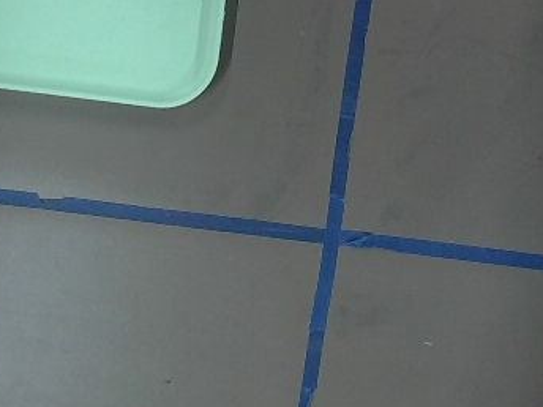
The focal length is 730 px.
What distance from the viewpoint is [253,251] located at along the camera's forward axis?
47.1 centimetres

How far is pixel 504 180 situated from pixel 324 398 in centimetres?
18.2

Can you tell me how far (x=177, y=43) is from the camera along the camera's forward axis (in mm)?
452

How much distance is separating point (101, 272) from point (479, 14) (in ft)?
0.938

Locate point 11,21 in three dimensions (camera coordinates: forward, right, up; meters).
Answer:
(0.446, -0.160, 0.112)

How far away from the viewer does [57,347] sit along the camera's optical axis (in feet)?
1.549

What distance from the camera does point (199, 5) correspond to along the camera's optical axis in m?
0.451

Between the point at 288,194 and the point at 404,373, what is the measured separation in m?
0.141

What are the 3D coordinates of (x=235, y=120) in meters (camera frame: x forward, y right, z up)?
(0.461, -0.022, 0.052)

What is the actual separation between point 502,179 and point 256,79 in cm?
16.8

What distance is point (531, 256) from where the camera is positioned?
0.479 metres

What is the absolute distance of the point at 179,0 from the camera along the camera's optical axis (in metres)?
0.450

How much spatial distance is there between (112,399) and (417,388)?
20.1cm

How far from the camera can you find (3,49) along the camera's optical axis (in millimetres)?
448

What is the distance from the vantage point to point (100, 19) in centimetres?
44.9

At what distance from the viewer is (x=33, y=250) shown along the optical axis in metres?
0.464

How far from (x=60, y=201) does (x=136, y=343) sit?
10.5cm

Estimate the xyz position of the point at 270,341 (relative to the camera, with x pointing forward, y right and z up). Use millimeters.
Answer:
(478, -1, -90)
